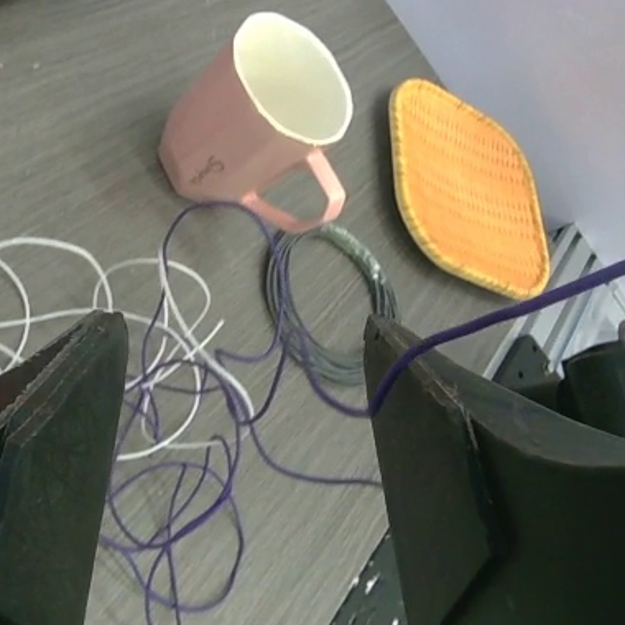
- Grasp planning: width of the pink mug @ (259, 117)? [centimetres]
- roughly 9.1 centimetres
